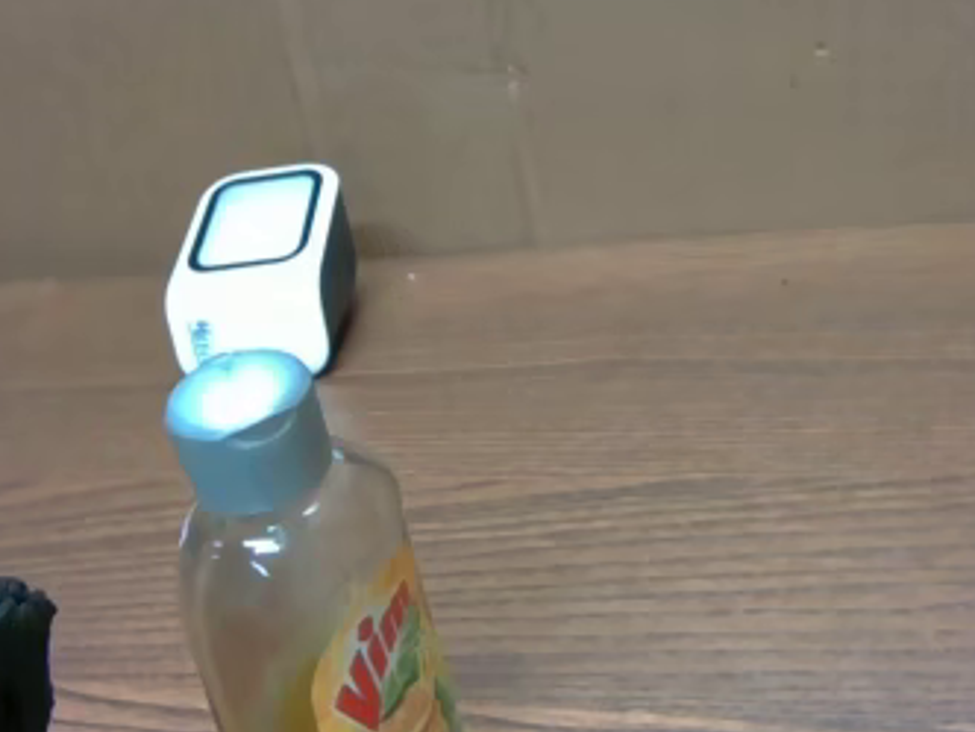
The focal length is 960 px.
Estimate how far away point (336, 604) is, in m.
0.206
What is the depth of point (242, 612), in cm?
20.3
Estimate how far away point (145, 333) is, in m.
0.632
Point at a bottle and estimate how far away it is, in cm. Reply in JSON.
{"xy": [315, 654], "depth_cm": 20.6}
